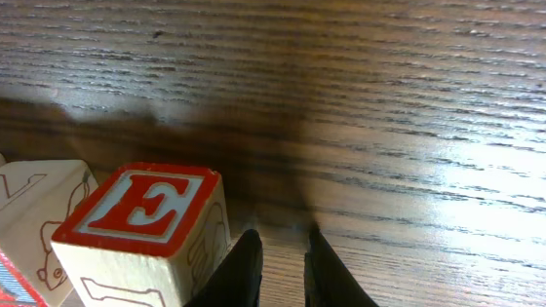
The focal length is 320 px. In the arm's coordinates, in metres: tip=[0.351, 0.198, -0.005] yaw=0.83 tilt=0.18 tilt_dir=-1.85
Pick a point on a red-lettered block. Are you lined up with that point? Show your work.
Red-lettered block: pixel (141, 240)
Going straight down, the gripper lands at: (281, 239)
Offset right in the picture ≈ -0.025 m
Offset up in the picture ≈ 0.023 m
Picture right, in the arm's axes = (cos(yaw), sin(yaw)) = (cos(0.83), sin(0.83)) = (0.675, 0.738)
Picture up, in the arm's axes = (-sin(yaw), cos(yaw)) = (-0.738, 0.675)
Move = offset right * picture right + offset up * picture up = -0.025 * (0.675, 0.738) + 0.023 * (-0.738, 0.675) = (-0.034, -0.003) m
Goal = tip + move = (0.351, 0.198) + (-0.034, -0.003) = (0.317, 0.195) m
Length of the move = sqrt((-0.034)^2 + (-0.003)^2) = 0.034 m
Lined up (within 0.02 m)? 0.034 >= 0.02, so no
